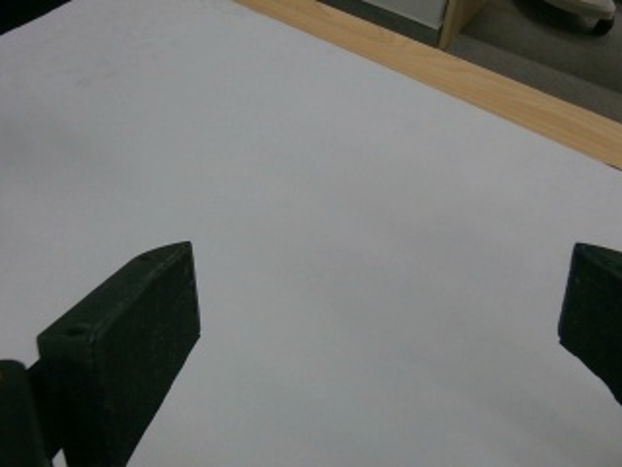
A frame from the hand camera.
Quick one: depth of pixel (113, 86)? Around 15.0in
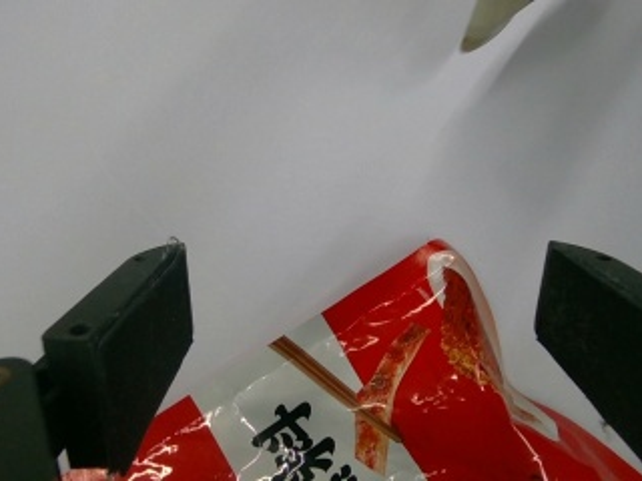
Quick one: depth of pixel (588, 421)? Around 6.2in
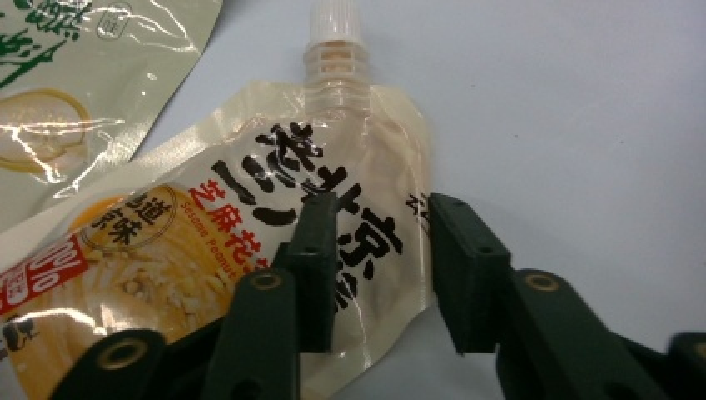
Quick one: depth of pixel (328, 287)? Around 2.9in
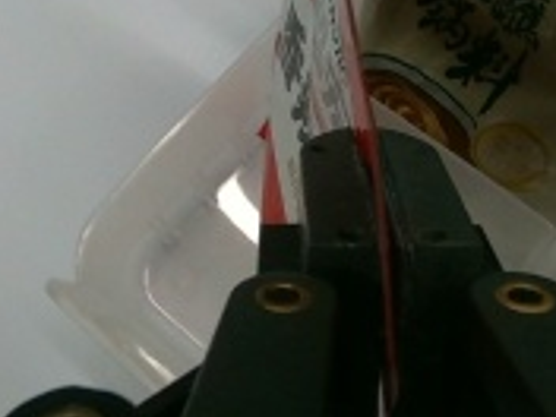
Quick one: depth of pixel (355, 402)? Around 3.3in
